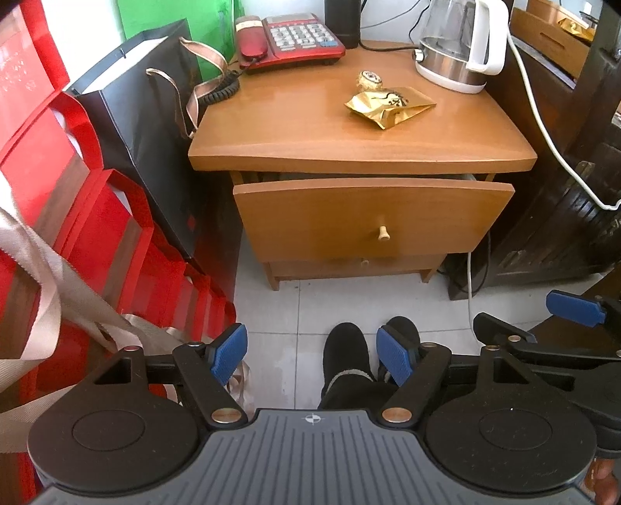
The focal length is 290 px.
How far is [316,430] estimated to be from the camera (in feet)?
0.182

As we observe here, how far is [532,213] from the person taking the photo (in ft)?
1.214

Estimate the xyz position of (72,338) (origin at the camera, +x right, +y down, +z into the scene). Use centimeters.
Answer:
(-22.7, 7.3, 19.6)

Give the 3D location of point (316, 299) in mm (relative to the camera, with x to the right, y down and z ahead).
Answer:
(9, 93, 706)

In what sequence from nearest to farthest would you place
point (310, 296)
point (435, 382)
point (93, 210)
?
point (435, 382) → point (93, 210) → point (310, 296)

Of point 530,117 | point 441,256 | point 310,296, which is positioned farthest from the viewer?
point 310,296

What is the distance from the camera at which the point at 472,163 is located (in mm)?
299

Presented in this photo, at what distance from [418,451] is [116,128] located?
1.000 feet

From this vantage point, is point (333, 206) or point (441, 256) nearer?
point (333, 206)

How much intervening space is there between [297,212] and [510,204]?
14.35 inches

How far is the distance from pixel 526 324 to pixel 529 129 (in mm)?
560

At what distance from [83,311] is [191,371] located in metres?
0.175

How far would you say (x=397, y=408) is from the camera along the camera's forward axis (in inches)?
2.46

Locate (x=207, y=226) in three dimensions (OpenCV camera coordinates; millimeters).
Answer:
(-197, -65, 515)

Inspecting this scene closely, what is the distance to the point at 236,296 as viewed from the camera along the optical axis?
71.7 centimetres

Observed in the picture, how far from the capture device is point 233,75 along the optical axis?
349mm

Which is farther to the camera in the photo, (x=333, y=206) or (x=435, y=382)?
(x=333, y=206)

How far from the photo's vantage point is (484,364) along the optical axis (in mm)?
77

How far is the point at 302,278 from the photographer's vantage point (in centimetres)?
70.7

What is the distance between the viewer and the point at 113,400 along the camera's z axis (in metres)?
0.055

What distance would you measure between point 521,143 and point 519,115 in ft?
0.209

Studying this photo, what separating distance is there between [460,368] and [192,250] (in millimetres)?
409

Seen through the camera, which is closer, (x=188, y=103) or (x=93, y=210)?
(x=93, y=210)
